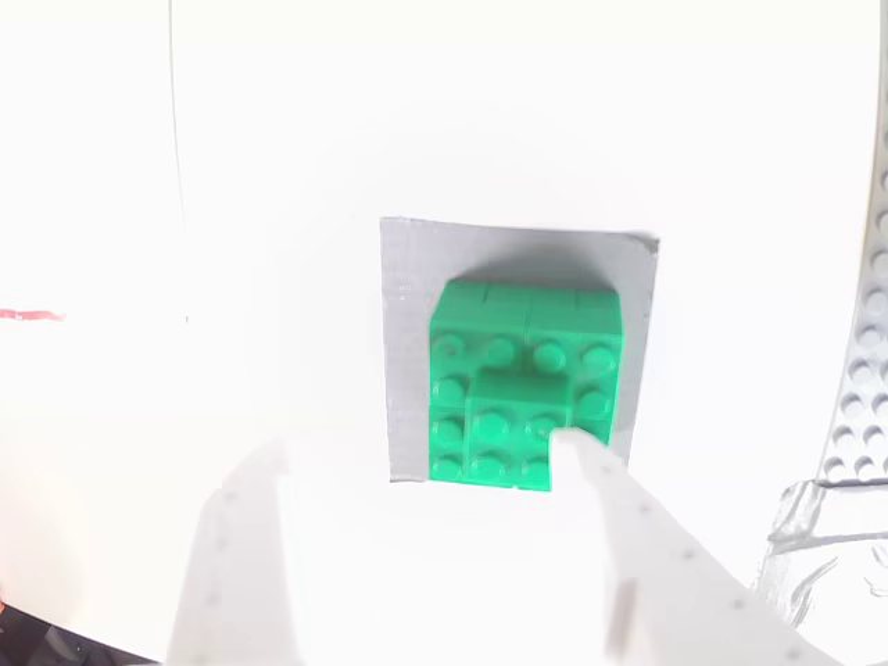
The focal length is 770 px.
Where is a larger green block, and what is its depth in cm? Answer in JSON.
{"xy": [525, 357], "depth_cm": 12.3}
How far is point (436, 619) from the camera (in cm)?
17.6
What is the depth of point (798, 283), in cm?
13.4
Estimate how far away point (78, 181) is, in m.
0.140
